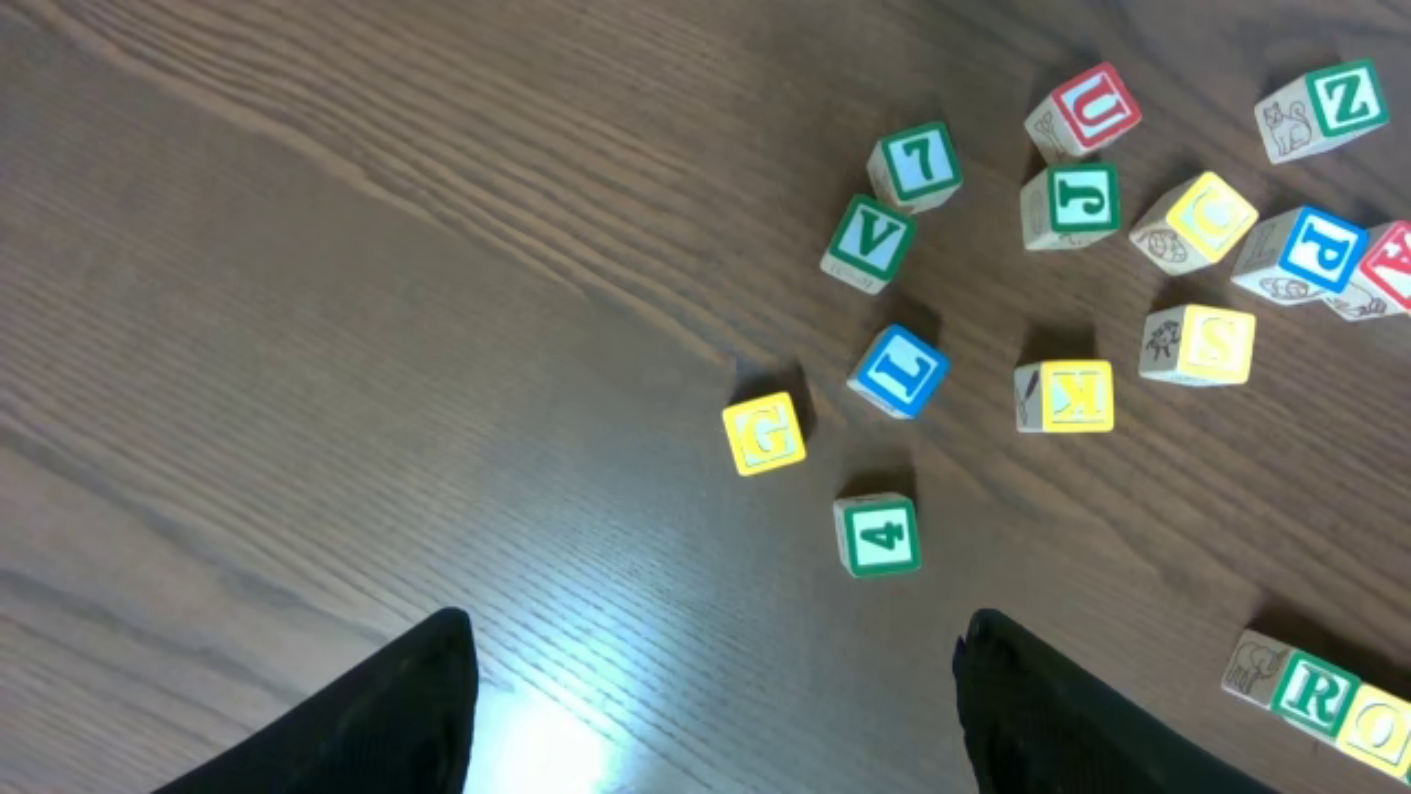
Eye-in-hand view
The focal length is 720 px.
With x increasing rightward in the image, would sorting the list [the blue cube at (905, 367), the yellow block at (1213, 217)] by ascending x leave it unchanged?
Answer:
yes
Which half of the photo could be discarded by mistake without losing the yellow block at (1213, 217), left or right?
Answer:
left
